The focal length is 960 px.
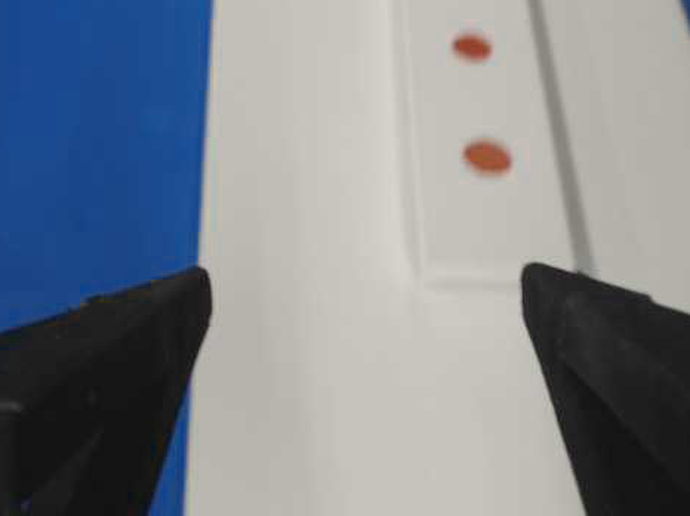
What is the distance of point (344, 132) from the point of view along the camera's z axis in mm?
408

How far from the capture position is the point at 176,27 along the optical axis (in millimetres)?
439

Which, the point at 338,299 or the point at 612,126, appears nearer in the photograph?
the point at 338,299

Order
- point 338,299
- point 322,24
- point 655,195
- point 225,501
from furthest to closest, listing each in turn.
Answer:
1. point 322,24
2. point 655,195
3. point 338,299
4. point 225,501

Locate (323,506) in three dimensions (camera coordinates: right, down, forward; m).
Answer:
(-0.007, 0.082, 0.317)

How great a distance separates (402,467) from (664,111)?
21.2 cm

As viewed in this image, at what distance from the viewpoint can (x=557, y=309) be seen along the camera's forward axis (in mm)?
132

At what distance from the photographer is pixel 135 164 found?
0.40m

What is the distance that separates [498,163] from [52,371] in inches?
11.74

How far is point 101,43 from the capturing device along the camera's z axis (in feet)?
1.41

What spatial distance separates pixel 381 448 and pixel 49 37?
23.9cm

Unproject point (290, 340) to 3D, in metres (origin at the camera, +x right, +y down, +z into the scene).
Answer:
(-0.020, 0.030, 0.351)

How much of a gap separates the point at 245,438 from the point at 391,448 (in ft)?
0.16

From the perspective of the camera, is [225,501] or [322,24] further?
[322,24]

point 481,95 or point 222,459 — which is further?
point 481,95

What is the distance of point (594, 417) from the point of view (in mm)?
129

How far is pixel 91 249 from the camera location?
0.37m

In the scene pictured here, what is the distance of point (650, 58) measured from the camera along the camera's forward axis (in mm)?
447

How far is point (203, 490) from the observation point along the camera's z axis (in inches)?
12.53

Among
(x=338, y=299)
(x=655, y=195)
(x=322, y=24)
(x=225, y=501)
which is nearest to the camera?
(x=225, y=501)

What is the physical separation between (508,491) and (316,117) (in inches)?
7.00

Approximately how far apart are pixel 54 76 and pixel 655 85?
269 millimetres

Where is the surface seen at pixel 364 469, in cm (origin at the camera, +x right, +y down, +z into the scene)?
(0.7, 7.1, 32.5)
